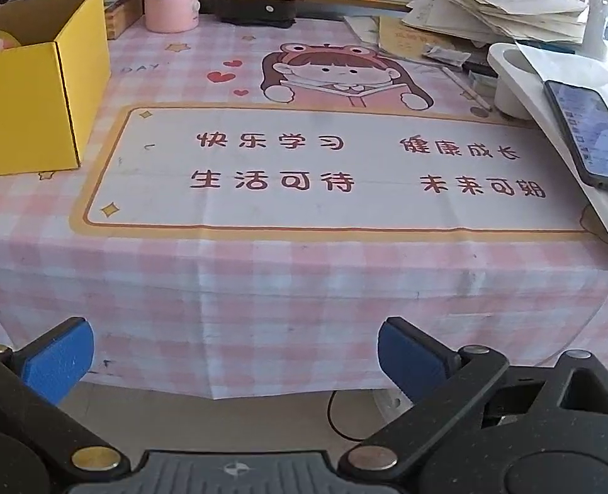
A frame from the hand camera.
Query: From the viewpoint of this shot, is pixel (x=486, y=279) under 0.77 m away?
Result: yes
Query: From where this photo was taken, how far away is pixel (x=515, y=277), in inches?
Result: 13.4 in
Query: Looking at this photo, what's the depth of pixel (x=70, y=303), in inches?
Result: 13.3 in
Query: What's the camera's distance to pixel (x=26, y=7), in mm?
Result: 420 mm
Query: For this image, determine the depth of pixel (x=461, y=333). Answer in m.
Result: 0.377 m
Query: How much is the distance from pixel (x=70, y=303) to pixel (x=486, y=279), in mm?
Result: 323 mm
